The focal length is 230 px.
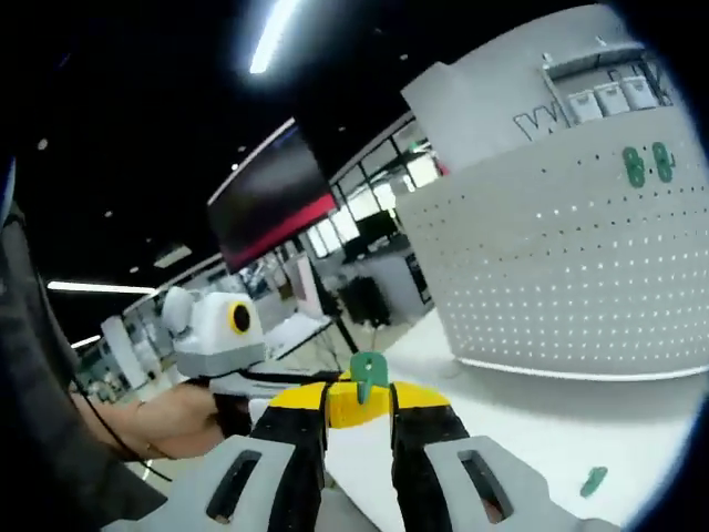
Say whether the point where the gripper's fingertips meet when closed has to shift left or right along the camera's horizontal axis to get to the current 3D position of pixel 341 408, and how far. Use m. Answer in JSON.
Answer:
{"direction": "left", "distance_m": 0.021}

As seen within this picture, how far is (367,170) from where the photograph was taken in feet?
14.736

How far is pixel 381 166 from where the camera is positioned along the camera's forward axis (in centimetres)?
418.3

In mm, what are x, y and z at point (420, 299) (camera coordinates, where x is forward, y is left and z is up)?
(2631, -707, -295)

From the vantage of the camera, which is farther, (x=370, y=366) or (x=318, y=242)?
(x=318, y=242)

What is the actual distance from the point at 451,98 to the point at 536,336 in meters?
2.854

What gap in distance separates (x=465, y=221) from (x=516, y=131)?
8.432ft

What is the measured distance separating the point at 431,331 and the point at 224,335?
59.8 cm

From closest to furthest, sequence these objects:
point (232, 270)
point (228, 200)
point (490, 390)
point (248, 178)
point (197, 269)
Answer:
1. point (490, 390)
2. point (248, 178)
3. point (228, 200)
4. point (232, 270)
5. point (197, 269)

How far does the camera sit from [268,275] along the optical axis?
4631 mm

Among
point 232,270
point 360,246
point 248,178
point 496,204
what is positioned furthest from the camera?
point 360,246

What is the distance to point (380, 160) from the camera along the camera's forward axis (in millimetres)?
4134

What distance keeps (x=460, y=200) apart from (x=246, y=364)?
1.090ft

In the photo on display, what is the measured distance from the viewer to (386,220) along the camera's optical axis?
122.32 inches

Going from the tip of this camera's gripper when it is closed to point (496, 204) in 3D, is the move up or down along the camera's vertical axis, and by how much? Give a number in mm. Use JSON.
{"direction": "up", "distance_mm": 148}

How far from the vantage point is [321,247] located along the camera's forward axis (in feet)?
18.433

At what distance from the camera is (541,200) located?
0.212 meters

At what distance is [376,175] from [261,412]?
186.66 inches

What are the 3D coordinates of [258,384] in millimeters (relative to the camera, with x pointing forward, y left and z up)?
(137, 68, -75)

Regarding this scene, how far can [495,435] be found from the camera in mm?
252

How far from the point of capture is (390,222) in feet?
10.189

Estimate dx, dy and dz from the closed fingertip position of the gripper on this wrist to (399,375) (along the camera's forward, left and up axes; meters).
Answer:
(0.401, -0.087, -0.190)

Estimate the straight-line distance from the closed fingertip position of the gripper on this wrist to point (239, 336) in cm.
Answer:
11.1

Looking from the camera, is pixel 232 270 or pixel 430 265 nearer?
pixel 430 265

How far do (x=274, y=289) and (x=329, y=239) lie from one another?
177.3 cm

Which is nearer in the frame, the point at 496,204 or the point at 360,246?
the point at 496,204

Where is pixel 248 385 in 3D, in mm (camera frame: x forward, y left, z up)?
(132, 74, -74)
